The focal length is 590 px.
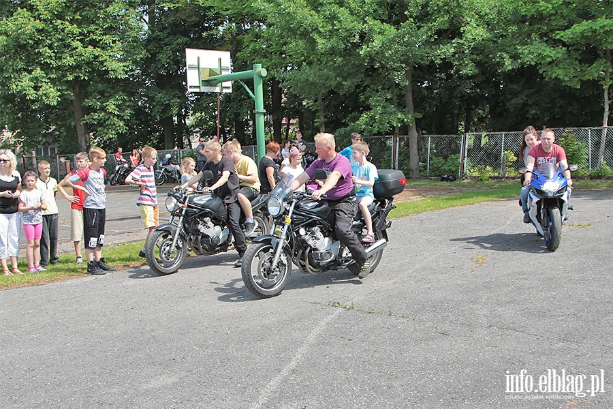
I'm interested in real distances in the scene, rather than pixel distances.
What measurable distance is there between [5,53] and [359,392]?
35.7 m

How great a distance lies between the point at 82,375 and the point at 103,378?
21 cm

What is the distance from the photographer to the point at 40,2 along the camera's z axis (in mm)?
33562

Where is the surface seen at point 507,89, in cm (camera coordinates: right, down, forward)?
(911, -520, 2669)

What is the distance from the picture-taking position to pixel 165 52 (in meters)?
36.4

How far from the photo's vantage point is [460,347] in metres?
4.77

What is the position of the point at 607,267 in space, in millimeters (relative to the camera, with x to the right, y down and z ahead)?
(3713, 776, 7262)

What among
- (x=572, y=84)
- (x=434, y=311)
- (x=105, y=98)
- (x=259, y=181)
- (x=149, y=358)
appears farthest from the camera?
(x=105, y=98)

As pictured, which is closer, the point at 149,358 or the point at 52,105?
the point at 149,358

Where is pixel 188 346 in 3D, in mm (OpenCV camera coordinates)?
(-1023, 1229, 5102)

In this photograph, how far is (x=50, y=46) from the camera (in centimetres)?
3391

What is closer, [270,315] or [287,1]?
[270,315]

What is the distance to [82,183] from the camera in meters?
8.90

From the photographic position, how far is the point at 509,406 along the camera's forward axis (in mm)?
3750

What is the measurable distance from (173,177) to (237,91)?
7952 mm

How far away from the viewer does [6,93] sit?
33.8m

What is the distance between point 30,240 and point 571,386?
7.88 meters

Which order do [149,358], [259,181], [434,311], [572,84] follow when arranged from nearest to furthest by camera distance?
1. [149,358]
2. [434,311]
3. [259,181]
4. [572,84]

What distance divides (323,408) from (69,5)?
36.1m

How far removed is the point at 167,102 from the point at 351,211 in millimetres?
31282

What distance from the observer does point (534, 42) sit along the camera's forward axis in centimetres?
2192

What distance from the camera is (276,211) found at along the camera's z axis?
6.40 m

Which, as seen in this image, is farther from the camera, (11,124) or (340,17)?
(11,124)
